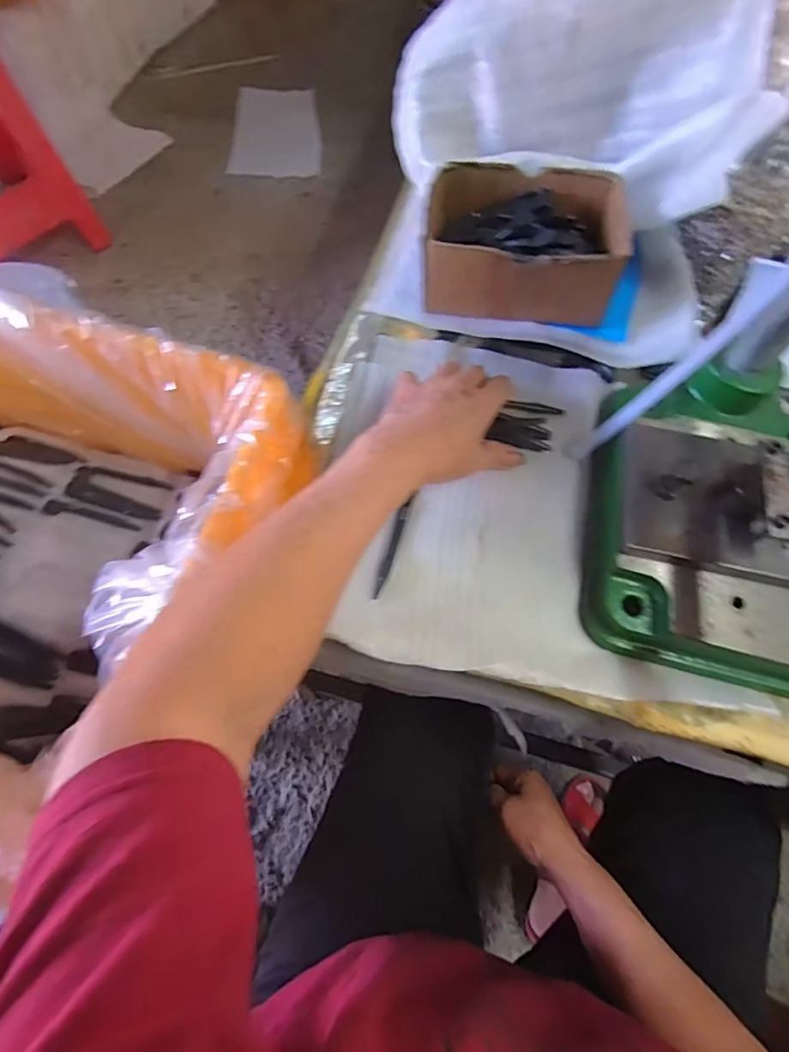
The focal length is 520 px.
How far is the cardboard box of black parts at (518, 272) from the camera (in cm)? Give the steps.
Edge pixels: (423, 248), (632, 248)
Real span ≈ 18.6 cm
Apparent span = 632 − 423 = 209 px
Depth = focal length × real span ÷ apparent span = 520 × 18.6 ÷ 209 = 46.3 cm
